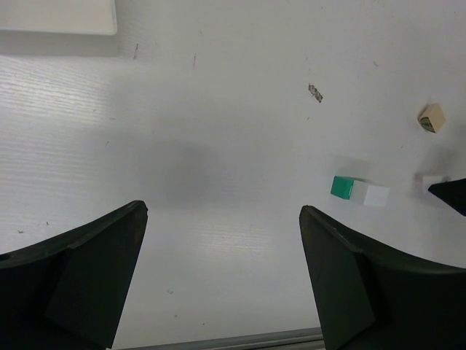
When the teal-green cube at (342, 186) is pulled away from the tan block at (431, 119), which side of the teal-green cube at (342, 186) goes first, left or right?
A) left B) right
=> A
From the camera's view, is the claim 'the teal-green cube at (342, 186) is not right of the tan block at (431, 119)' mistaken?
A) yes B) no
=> B
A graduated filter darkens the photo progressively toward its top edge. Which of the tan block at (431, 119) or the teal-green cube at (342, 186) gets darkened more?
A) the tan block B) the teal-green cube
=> A
